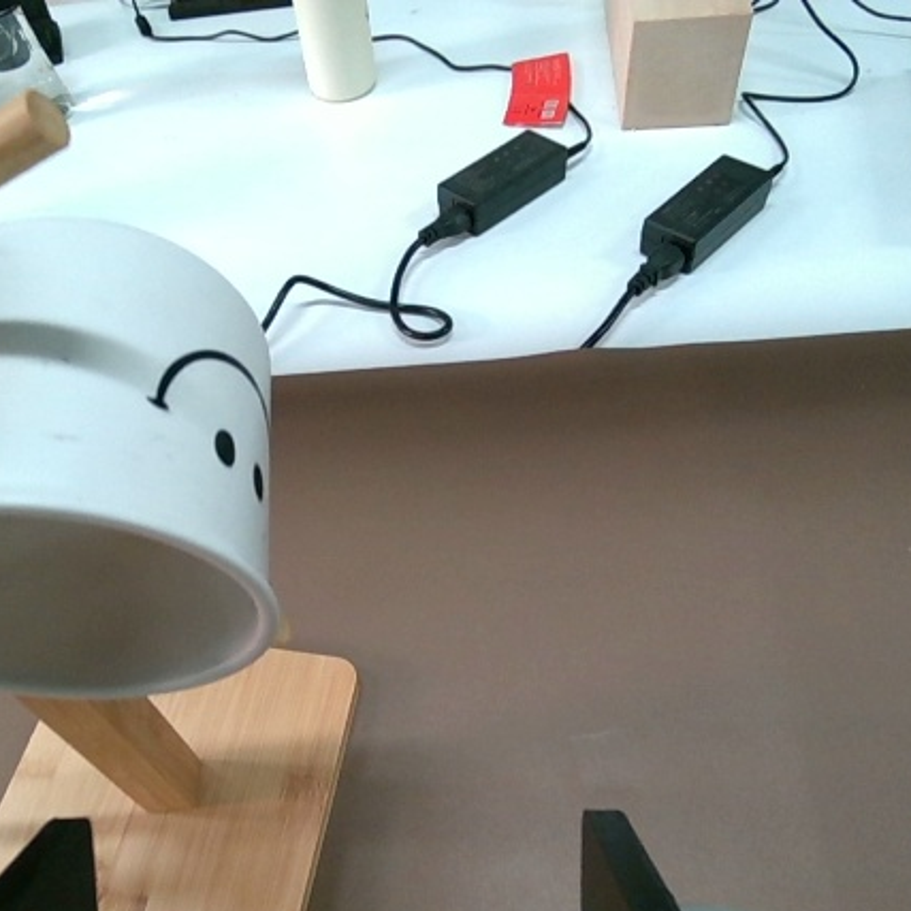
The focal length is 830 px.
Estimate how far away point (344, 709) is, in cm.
41.6
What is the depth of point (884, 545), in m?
0.449
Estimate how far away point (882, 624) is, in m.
0.423
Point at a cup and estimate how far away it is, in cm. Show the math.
Pixel: (16, 555)
Edges: (26, 220), (43, 694)
Apparent size = sqrt((43 - 26)^2 + (694 - 220)^2) = 474 px
Physical size: about 11.6 cm
Distance = focal length * physical size / apparent size = 830 * 11.6 / 474 = 20.3 cm
